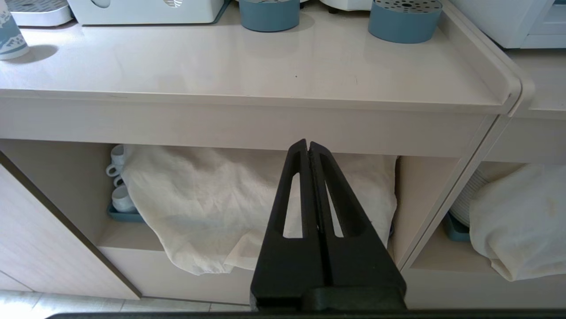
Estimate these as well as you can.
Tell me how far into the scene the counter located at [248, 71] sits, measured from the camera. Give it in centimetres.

44

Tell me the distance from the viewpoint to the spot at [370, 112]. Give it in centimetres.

39

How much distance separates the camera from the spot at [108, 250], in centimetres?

78

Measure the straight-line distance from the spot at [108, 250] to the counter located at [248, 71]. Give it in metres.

0.67

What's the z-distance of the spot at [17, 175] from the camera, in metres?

0.56

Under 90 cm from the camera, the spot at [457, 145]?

yep

